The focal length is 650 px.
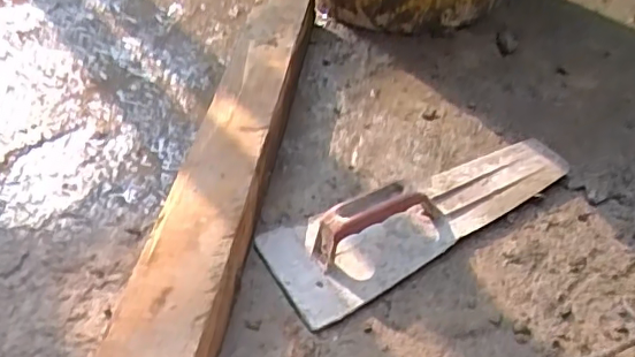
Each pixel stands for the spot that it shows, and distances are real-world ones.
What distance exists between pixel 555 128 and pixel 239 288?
0.36 m

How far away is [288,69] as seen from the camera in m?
0.67

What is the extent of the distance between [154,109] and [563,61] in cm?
45.5

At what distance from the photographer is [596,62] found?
728mm

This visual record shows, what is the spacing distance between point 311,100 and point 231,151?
0.495ft

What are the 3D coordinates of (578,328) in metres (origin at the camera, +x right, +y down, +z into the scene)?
(0.199, 0.114, 0.496)

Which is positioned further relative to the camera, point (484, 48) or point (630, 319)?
point (484, 48)

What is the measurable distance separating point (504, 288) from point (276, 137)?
259 millimetres

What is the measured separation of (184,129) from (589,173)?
0.41 m

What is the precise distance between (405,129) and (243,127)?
0.17 m

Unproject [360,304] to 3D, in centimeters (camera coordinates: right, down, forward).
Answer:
(3.4, 10.0, 51.5)

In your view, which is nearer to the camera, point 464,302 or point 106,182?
point 464,302

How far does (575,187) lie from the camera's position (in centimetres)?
59.9

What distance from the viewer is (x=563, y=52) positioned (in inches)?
28.78

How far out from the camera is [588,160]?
0.62m

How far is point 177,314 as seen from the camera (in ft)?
1.50

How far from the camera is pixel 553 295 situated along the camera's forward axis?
1.698ft

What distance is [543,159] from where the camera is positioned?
0.62 metres

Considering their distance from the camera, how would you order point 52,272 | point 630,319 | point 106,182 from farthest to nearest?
point 106,182, point 52,272, point 630,319

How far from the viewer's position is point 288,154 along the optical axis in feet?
2.13

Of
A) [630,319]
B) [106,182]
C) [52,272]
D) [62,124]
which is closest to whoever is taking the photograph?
[630,319]

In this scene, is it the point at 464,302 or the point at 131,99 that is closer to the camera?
the point at 464,302

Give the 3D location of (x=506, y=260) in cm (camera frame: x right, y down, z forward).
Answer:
(15.8, 6.9, 54.3)
